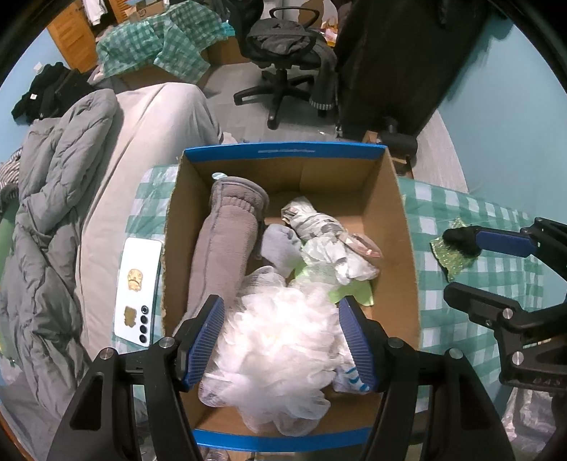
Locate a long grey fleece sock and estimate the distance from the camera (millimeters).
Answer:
(224, 243), 190 millimeters

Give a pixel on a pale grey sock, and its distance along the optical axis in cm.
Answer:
(280, 245), 22.6 cm

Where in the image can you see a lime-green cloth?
(354, 293)

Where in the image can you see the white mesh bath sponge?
(278, 344)

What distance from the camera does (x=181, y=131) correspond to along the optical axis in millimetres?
728

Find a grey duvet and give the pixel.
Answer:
[53, 200]

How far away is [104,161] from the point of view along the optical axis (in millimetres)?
604

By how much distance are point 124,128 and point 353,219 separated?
0.909 metres

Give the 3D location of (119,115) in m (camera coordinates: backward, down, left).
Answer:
(-0.677, -0.518, 0.715)

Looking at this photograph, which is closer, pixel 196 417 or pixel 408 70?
pixel 196 417

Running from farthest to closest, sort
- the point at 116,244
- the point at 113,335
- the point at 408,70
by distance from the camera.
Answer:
1. the point at 408,70
2. the point at 116,244
3. the point at 113,335

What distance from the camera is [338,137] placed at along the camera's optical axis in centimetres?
115.3

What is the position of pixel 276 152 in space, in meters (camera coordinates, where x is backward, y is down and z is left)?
(-0.214, -0.078, 0.007)

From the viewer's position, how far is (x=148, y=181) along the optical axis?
1.011 feet

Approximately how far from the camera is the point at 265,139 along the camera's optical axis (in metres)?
1.139

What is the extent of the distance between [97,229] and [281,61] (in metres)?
0.964

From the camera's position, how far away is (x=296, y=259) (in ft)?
0.767

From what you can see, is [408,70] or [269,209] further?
[408,70]

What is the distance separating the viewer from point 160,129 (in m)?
0.653

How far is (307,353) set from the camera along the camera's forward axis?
149mm

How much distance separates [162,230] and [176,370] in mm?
265

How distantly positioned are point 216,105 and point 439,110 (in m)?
1.293

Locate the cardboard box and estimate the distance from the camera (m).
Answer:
(404, 228), 0.182 m
